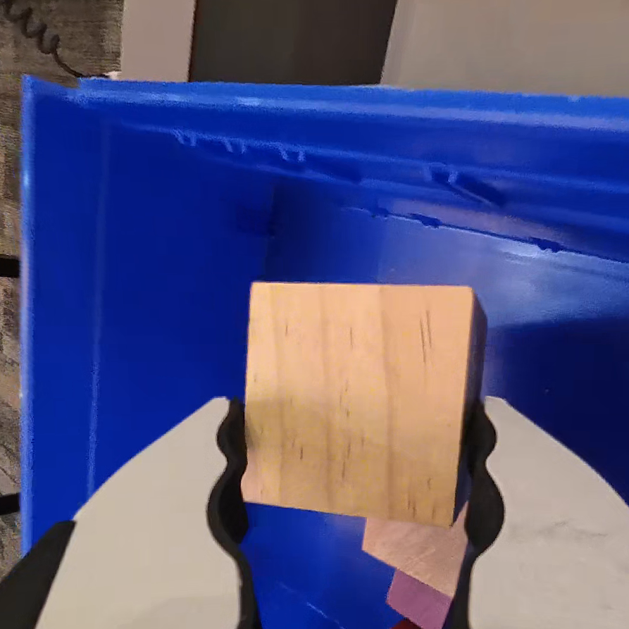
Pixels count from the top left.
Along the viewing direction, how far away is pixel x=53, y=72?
Roughly 1930 millimetres from the viewpoint.
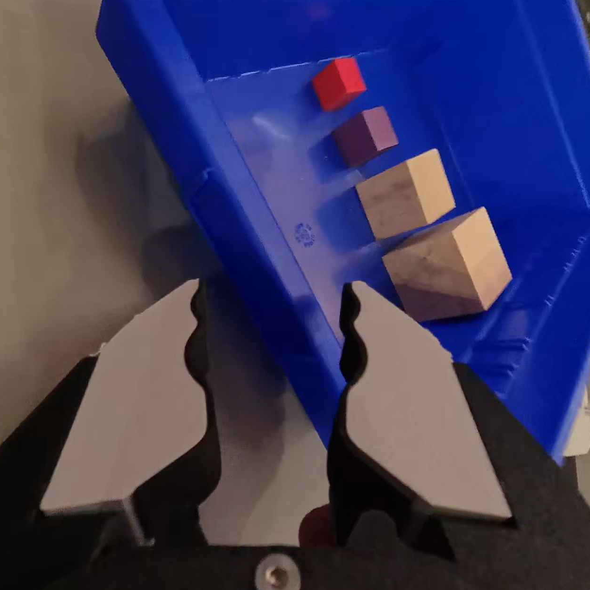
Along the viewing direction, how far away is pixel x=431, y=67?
Roughly 326 millimetres from the viewpoint.
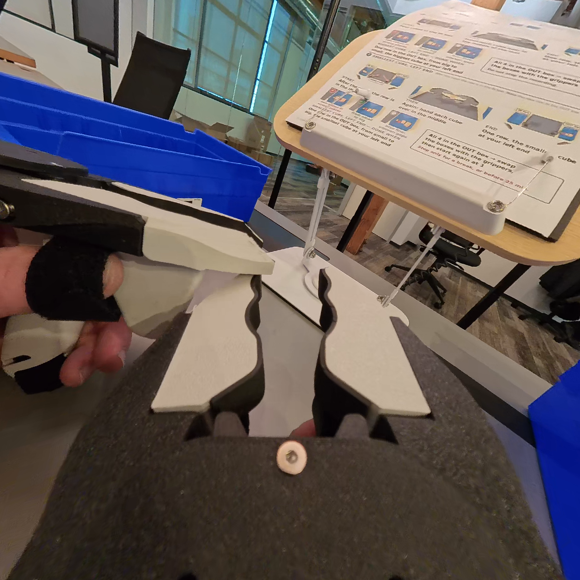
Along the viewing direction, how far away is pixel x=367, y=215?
Roughly 2551 millimetres from the viewpoint.
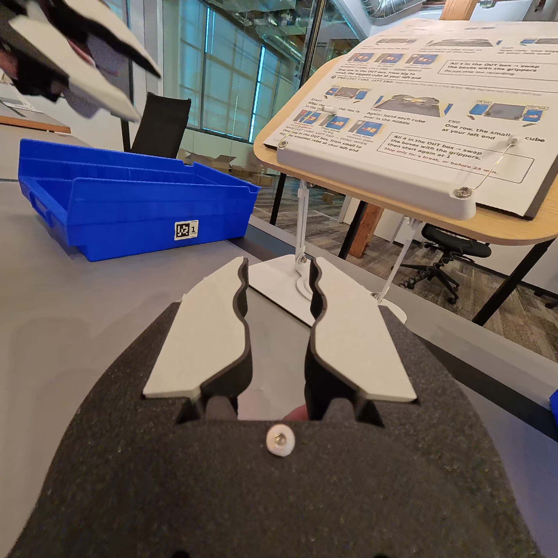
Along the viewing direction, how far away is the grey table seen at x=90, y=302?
Roughly 236 millimetres from the viewpoint.
